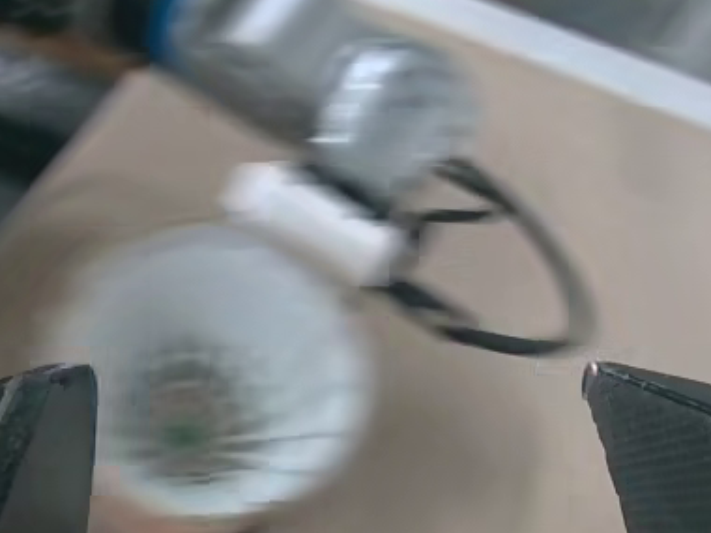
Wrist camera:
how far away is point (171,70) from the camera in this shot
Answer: Approx. 29.1 cm.
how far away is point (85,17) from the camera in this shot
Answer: Approx. 29.2 cm.
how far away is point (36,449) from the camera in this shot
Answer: Approx. 6.9 cm.
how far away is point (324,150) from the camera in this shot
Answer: Approx. 26.7 cm.
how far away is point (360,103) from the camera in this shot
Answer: Approx. 26.5 cm.
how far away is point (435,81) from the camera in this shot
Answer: Approx. 27.3 cm.
